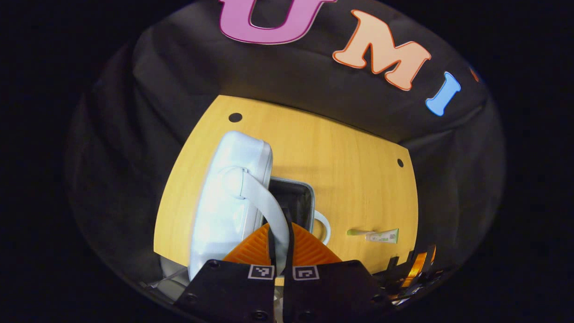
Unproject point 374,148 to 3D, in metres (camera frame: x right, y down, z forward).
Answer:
(0.421, -0.072, 0.623)

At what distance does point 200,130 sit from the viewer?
1.527 feet

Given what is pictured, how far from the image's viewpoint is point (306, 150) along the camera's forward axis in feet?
1.73

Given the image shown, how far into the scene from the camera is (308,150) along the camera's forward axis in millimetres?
529

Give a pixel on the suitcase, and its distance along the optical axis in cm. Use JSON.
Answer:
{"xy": [228, 200], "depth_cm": 13.4}

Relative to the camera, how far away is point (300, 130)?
56.3cm

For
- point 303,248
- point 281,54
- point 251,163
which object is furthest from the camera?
point 281,54

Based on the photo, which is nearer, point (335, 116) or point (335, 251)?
point (335, 251)

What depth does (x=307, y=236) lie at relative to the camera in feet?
0.36

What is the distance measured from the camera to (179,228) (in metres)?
0.30

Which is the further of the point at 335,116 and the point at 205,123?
the point at 335,116

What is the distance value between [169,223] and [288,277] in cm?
43.8

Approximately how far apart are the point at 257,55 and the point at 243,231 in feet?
1.74

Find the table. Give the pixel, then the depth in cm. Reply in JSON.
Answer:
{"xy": [349, 150], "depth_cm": 57.6}

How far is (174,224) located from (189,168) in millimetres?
203

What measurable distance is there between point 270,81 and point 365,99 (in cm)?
37.0

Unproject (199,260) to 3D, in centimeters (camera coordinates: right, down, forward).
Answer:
(-8.7, 11.1, 9.7)

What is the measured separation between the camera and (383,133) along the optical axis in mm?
640

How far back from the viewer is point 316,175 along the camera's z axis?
0.49 meters
